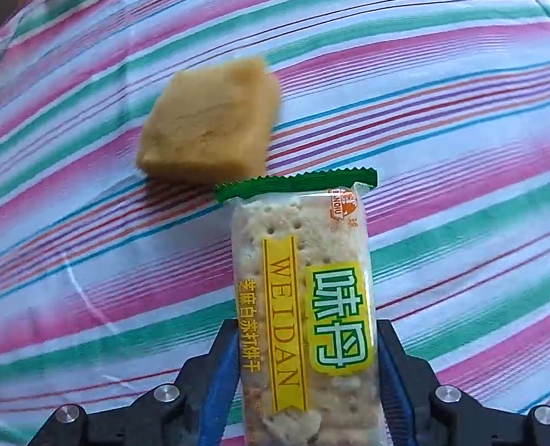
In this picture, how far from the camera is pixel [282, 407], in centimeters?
The distance between the camera and pixel [282, 407] comes out to 10.0 centimeters.
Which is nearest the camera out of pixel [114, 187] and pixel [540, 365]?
Between pixel [540, 365] and pixel [114, 187], the nearer to the camera turns out to be pixel [540, 365].
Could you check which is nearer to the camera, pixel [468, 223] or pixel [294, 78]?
Looking at pixel [468, 223] and pixel [294, 78], the camera sits closer to pixel [468, 223].
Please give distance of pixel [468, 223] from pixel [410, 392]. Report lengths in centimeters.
The actual distance between pixel [468, 223] and pixel [410, 392] is close to 10.4 centimeters.
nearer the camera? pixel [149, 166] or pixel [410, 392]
Between pixel [149, 166] and pixel [410, 392], the one that comes first in depth is pixel [410, 392].
